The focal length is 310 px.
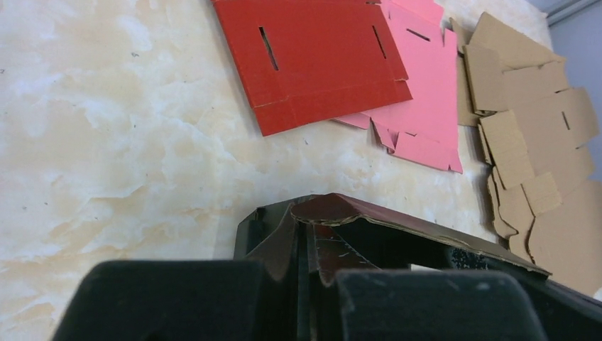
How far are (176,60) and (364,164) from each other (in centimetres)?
16.7

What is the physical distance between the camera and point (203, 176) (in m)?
0.198

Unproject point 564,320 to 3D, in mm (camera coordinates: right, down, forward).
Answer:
(121, 70, 143)

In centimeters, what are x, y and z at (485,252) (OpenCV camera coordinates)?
(10.0, 4.6, 17.0)

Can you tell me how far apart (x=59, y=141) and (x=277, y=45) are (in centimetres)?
14.9

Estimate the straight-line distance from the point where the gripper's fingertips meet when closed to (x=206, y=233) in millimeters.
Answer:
78

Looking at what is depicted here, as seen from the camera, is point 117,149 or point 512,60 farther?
point 512,60

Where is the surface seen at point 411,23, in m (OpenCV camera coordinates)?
(0.117, -0.164, 0.339)

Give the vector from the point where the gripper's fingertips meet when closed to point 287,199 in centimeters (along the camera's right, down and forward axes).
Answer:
(-1.3, 0.2, 7.6)

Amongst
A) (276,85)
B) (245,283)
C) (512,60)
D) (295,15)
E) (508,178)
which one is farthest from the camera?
(512,60)

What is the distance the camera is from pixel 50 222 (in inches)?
6.09

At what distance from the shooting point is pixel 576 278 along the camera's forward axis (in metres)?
0.402

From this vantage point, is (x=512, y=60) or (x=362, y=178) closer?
(x=362, y=178)

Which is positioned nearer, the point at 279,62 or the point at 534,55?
the point at 279,62

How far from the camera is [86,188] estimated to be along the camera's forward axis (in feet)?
0.542

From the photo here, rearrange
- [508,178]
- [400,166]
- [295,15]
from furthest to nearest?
[508,178] → [400,166] → [295,15]

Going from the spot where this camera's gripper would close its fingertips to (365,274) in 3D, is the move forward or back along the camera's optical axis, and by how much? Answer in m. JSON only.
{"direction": "back", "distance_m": 0.116}

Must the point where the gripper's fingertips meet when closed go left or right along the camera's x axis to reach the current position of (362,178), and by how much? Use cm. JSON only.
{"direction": "right", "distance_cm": 4.8}

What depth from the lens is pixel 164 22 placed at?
0.206m

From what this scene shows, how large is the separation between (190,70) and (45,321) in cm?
16.1

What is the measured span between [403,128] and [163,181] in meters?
0.220

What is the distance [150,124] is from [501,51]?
449 mm

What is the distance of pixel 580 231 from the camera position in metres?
0.427

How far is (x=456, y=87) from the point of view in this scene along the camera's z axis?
0.353 metres

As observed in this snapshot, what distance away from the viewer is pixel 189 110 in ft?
0.663

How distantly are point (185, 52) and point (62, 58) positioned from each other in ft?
0.226

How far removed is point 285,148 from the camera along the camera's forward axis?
9.16 inches
